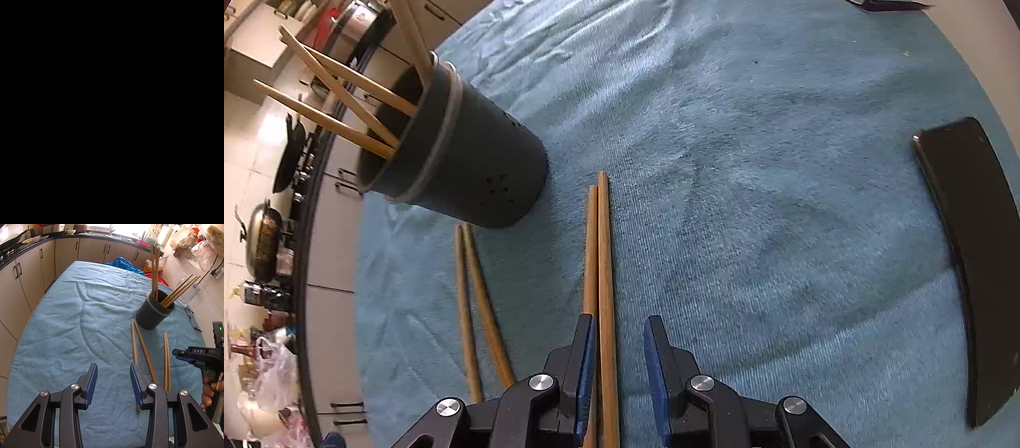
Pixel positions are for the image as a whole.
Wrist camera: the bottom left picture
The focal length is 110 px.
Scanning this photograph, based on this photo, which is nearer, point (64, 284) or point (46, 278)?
point (64, 284)

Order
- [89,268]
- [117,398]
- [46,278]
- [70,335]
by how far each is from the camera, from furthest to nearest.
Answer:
1. [46,278]
2. [89,268]
3. [70,335]
4. [117,398]

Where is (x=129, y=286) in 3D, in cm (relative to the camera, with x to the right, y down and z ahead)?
(7.4, -20.4, 40.3)

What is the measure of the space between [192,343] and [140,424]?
14.43 inches

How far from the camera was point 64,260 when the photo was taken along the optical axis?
1102mm

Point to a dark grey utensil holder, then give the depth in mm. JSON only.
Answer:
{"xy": [154, 312], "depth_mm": 245}

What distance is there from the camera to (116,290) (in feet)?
1.194

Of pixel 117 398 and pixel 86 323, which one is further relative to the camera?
pixel 86 323

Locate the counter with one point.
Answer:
(28, 246)

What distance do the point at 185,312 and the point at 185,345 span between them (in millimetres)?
232

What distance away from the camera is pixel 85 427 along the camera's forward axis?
0.139 meters

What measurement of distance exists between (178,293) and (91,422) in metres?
0.371

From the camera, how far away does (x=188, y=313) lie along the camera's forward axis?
1.437 ft

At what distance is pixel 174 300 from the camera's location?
244mm

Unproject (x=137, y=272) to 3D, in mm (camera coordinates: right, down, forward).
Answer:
(177, -455, 643)

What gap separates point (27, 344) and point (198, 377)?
1.748ft

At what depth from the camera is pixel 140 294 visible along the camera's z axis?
394mm

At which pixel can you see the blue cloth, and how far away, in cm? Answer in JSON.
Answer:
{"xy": [73, 320], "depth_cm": 25.6}

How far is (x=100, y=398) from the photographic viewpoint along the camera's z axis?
18.1 centimetres

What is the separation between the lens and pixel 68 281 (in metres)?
0.332
